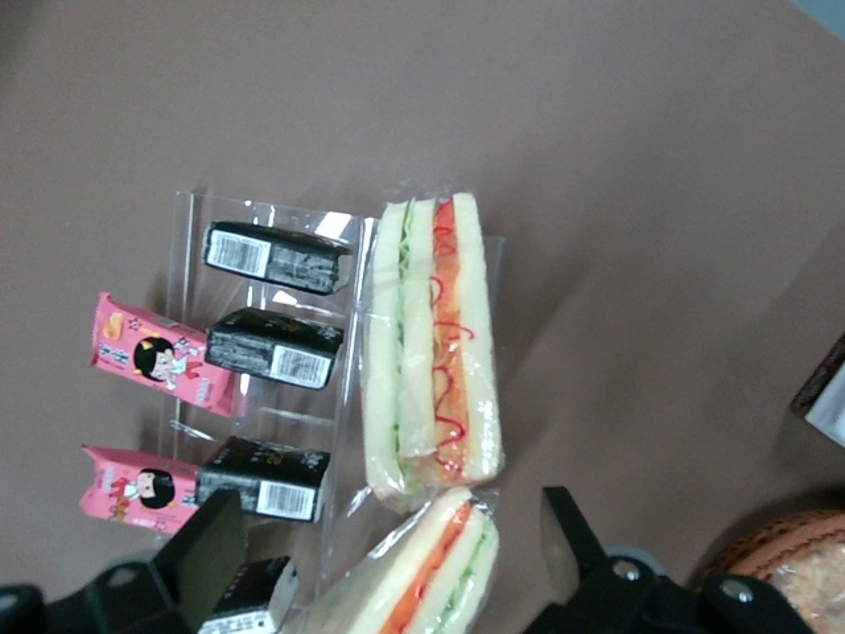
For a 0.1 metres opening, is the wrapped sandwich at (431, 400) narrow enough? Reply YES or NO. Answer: YES
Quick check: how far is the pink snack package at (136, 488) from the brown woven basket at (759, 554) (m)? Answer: 0.490 metres
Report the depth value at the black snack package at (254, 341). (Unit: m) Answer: 0.288 metres from the camera.
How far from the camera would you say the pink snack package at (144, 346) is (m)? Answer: Its depth is about 0.369 metres.
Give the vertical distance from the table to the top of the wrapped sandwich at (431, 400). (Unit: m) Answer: It reaches 0.255 metres.
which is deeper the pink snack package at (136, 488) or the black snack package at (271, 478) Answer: Looks like the pink snack package.
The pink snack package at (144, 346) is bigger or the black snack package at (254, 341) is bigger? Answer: The bigger one is the pink snack package.
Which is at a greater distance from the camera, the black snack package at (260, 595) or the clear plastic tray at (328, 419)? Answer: The clear plastic tray lies farther out.
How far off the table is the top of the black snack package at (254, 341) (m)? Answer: It reaches 0.145 metres.
